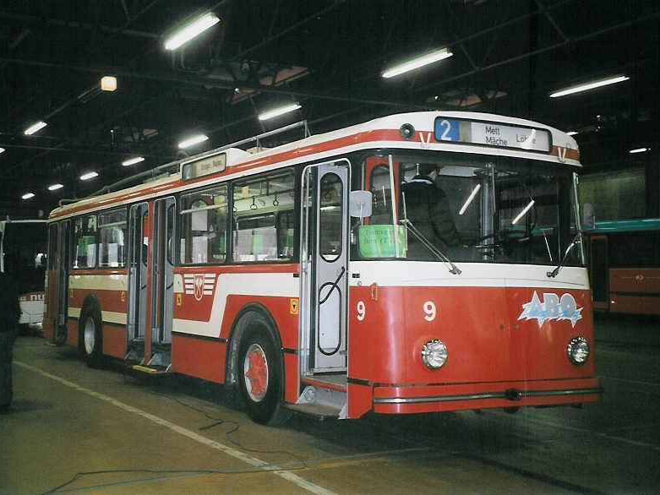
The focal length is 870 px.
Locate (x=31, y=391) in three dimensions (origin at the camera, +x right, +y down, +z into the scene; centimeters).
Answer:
(-410, 198, 1183)

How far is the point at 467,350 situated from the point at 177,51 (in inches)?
563

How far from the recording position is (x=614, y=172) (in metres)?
37.2

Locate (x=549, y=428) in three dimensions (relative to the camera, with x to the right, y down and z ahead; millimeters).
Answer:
(2354, 1943, 9335)

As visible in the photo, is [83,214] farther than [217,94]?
No

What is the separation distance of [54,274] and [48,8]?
5.28 metres

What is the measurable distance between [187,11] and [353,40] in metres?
3.85

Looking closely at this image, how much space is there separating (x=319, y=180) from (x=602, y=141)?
18.9 m

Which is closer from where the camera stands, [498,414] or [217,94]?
[498,414]

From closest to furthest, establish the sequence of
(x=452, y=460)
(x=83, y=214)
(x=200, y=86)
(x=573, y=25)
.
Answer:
(x=452, y=460) → (x=83, y=214) → (x=573, y=25) → (x=200, y=86)

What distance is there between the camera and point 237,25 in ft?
62.8

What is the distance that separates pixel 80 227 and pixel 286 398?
853cm

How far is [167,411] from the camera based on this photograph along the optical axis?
10.2 m

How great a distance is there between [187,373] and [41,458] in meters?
3.70

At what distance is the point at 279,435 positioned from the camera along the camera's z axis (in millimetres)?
8686

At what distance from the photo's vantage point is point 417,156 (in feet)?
25.5

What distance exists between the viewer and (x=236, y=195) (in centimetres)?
1024

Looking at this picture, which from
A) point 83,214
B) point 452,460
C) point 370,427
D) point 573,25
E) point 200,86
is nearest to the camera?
point 452,460

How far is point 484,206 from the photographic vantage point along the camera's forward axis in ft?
26.6

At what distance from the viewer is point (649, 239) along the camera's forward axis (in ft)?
86.5

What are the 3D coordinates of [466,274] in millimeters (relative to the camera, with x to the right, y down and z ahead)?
(1212, 243, 7700)

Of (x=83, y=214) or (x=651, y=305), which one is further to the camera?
(x=651, y=305)

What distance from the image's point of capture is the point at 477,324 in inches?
302
